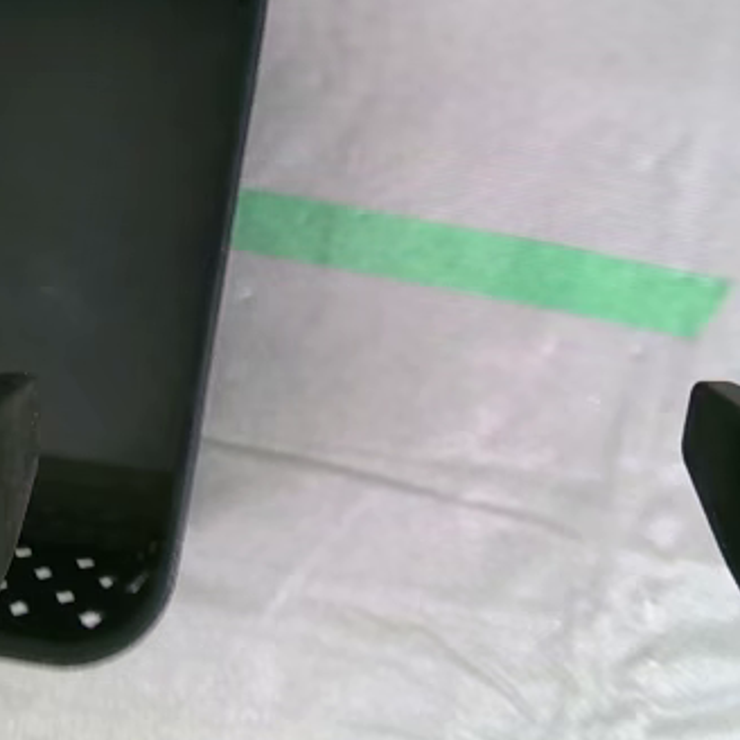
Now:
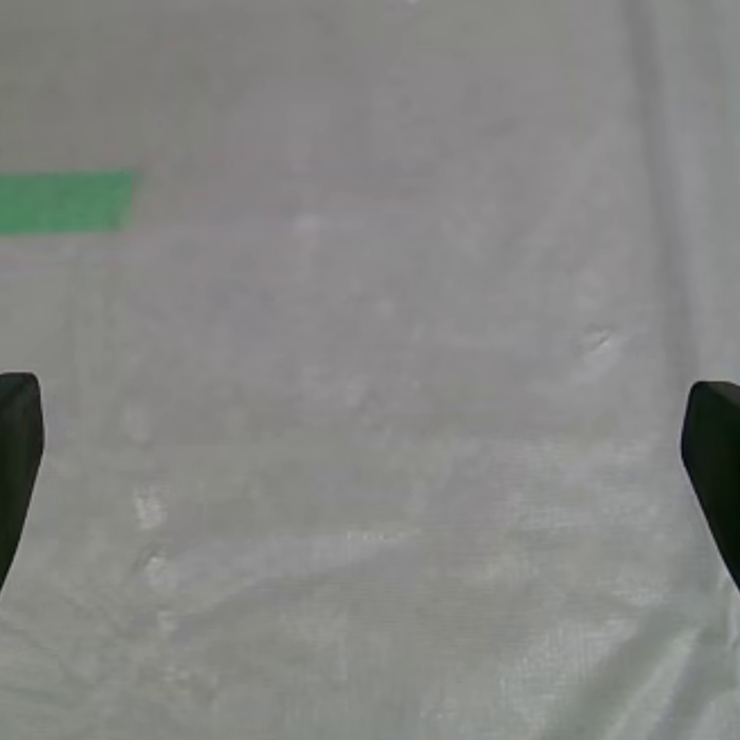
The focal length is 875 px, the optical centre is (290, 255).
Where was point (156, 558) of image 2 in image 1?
[650, 659]
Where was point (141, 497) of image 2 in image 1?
[650, 601]
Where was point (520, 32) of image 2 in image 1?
out of view
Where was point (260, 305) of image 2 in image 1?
out of view
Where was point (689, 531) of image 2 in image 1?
out of view
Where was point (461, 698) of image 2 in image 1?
out of view
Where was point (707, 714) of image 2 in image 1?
out of view
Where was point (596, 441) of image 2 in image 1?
out of view
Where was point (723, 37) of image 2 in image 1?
out of view
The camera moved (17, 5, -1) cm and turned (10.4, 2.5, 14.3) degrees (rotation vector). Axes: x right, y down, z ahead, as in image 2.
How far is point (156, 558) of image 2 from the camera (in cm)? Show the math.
In image 1: (650, 659)
Lens distortion: small
With the camera's turn undone = (650, 659) rotated by (-10.4, -2.5, -14.3) degrees = (754, 749)
Disparity in x = 754 - 156 = 598 px
Pixels from centre = 754 - 290 = 464 px
Depth = (focal length * move right - pixels from centre * move ahead) / disparity = (875 * 17 - 464 * (-1)) / 598 = (14875 - (-464)) / 598 = 15339 / 598 = 25.7 cm
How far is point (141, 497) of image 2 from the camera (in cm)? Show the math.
In image 1: (650, 601)
Lens distortion: small
With the camera's turn undone = (650, 601) rotated by (-10.4, -2.5, -14.3) degrees = (733, 684)
Disparity in x = 733 - 141 = 592 px
Pixels from centre = 733 - 290 = 443 px
Depth = (focal length * move right - pixels from centre * move ahead) / disparity = (875 * 17 - 443 * (-1)) / 592 = (14875 - (-443)) / 592 = 15318 / 592 = 25.9 cm
